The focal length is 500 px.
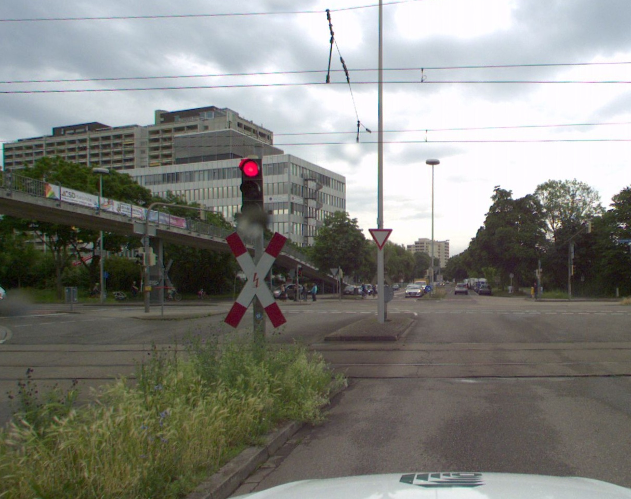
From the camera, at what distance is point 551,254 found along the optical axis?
55.9m

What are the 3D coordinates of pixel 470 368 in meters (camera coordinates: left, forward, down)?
(-2.81, 8.56, 2.10)

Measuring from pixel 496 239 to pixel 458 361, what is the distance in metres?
56.0

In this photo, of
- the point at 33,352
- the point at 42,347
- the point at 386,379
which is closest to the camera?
the point at 386,379

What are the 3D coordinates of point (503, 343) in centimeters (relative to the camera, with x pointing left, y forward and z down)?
(-479, 1198, 234)

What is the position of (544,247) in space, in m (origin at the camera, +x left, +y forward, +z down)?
(-29.52, 59.96, -0.37)

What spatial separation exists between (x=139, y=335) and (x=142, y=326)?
8.59ft

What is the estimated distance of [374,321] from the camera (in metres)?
18.1

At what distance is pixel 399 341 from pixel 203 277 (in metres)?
55.4

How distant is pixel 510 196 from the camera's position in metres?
63.3

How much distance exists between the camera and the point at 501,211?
63.6m

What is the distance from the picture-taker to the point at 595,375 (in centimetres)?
742

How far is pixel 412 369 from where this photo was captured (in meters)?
8.71

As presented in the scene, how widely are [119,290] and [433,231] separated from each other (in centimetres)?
4248

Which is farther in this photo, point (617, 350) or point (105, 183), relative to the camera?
point (105, 183)

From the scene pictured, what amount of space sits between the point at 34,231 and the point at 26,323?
122ft

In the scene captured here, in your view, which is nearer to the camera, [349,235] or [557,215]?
[349,235]

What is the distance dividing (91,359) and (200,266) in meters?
55.0

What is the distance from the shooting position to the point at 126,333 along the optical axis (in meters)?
16.9

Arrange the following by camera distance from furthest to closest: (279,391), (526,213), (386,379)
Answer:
1. (526,213)
2. (386,379)
3. (279,391)

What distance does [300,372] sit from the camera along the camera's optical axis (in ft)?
22.0

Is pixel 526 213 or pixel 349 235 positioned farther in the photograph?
pixel 526 213

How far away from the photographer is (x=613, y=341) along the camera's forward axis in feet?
38.6
